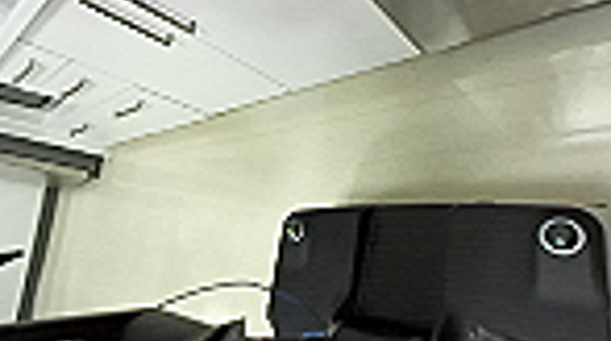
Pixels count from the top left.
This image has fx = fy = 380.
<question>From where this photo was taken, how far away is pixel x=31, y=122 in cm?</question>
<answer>That's 206.3 centimeters.</answer>
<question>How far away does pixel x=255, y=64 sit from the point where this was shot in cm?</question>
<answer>Approximately 113.7 centimeters.</answer>
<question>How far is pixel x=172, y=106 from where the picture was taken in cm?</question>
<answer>The depth is 156.4 centimeters.</answer>
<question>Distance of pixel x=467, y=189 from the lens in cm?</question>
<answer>Roughly 94.4 centimeters.</answer>
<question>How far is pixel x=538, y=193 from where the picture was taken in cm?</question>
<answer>84.6 centimeters, roughly.</answer>
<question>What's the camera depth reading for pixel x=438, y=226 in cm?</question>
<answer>That's 73.6 centimeters.</answer>
